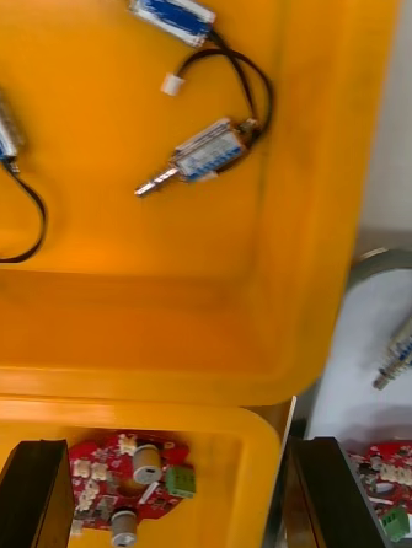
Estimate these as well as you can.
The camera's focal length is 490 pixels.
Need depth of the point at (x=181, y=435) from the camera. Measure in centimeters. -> That's 29.9 centimeters.
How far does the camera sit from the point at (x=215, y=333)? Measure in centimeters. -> It's 21.4 centimeters away.
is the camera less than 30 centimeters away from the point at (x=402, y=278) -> yes
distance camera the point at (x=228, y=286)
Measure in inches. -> The depth is 9.7 inches.
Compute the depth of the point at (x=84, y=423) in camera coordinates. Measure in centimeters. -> Somewhere near 20.4 centimeters.
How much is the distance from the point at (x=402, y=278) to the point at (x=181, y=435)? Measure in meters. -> It comes to 0.156 meters.
